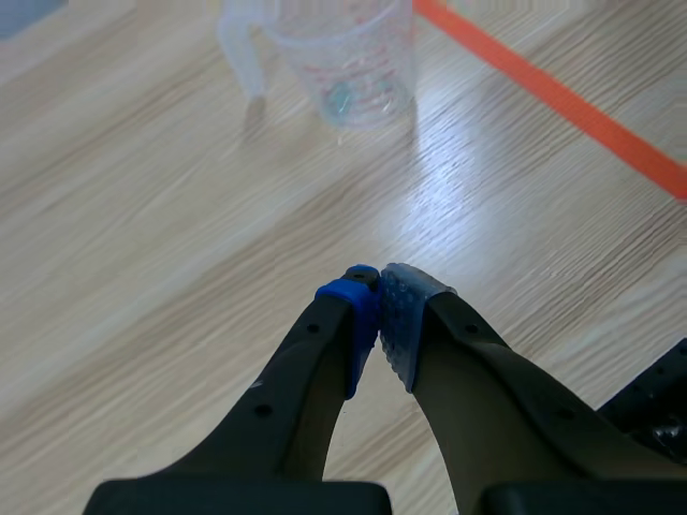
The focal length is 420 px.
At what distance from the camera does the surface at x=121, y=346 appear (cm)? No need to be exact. roughly 27 cm
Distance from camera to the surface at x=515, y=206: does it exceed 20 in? no
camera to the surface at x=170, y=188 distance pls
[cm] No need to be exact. roughly 32 cm
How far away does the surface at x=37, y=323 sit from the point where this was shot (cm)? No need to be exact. roughly 29 cm
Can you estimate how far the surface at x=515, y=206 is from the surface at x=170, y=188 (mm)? roughly 244 mm
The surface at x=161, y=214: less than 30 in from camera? yes
